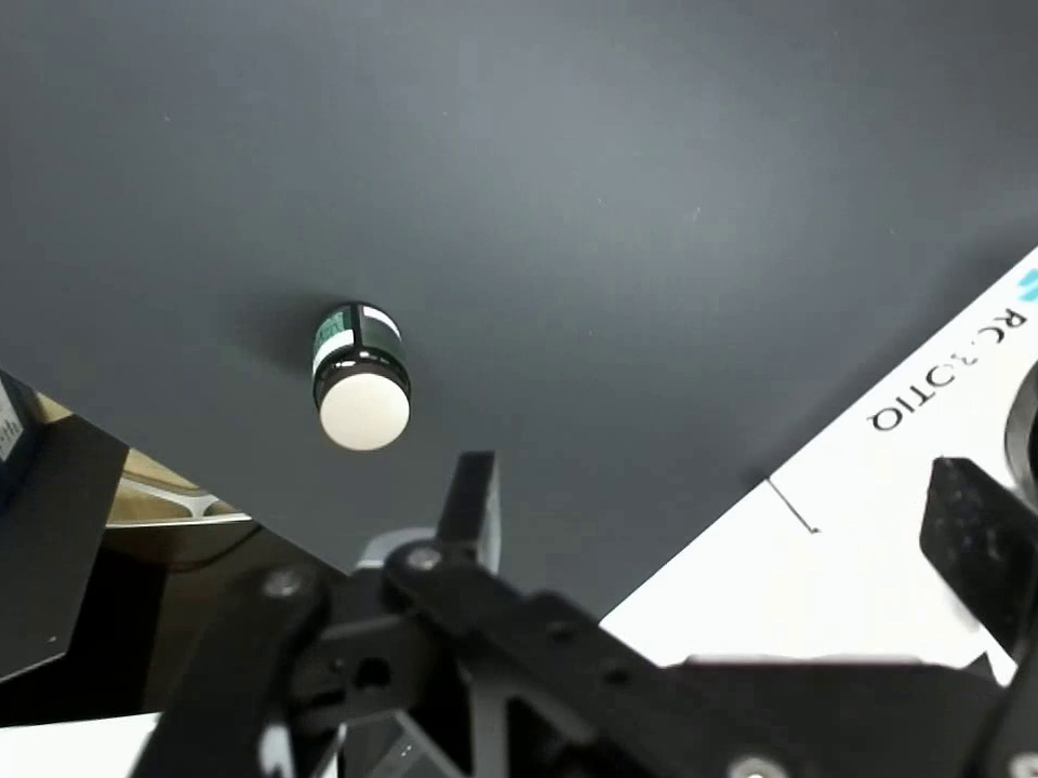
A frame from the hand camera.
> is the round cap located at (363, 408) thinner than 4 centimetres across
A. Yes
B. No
B.
